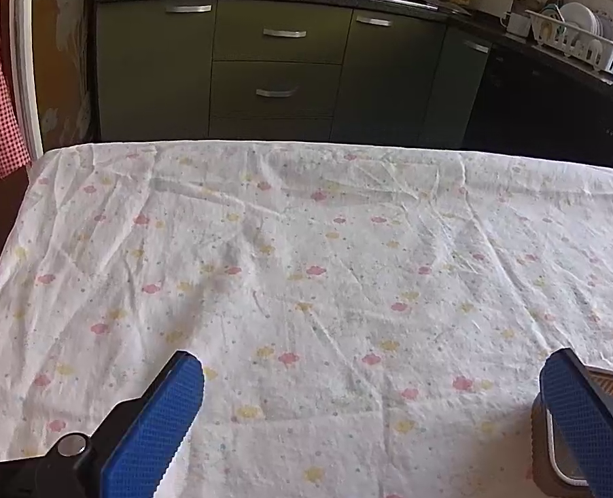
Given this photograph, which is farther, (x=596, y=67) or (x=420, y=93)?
(x=420, y=93)

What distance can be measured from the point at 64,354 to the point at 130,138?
1363mm

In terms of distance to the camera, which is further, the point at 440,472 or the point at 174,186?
the point at 174,186

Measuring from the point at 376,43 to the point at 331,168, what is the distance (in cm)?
128.7

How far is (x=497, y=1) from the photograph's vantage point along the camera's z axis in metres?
1.618

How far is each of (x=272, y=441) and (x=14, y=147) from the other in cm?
79.4

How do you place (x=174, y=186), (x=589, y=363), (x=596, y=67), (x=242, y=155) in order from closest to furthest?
(x=589, y=363), (x=174, y=186), (x=242, y=155), (x=596, y=67)

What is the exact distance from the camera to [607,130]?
833mm

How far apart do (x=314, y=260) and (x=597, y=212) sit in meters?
0.317

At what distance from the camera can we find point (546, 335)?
0.225 m

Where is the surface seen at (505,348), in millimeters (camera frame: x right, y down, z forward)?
(112, 58, 215)

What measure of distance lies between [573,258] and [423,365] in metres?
0.192

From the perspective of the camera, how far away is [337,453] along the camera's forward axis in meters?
0.162

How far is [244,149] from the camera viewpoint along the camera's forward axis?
31.4cm

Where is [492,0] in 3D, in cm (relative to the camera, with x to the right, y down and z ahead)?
(87.0, -123.3, 164.3)

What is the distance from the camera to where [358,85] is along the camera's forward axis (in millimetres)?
1476

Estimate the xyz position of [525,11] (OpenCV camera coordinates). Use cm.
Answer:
(79.7, -91.0, 123.7)

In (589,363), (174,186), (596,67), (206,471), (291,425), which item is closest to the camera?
(206,471)

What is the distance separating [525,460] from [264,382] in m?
0.130

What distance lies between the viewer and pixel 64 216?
0.251m

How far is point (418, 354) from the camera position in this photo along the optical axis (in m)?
0.208

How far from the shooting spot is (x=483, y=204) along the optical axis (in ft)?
1.107
